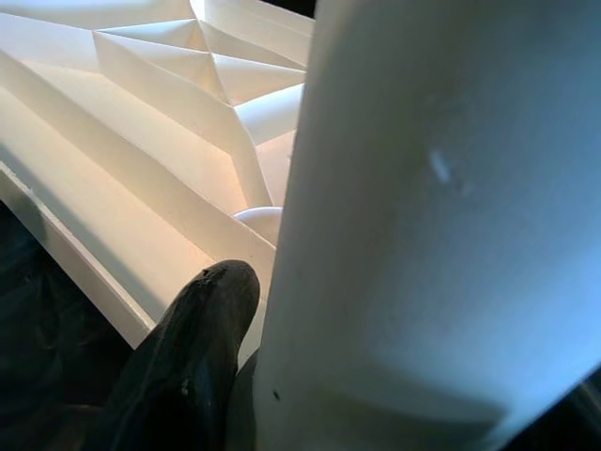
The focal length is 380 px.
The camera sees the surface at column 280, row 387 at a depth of 62mm.
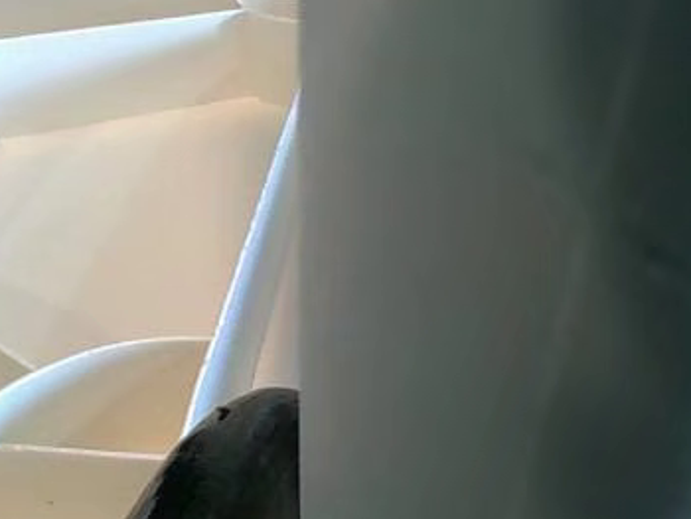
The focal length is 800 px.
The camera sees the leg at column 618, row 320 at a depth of 49mm.
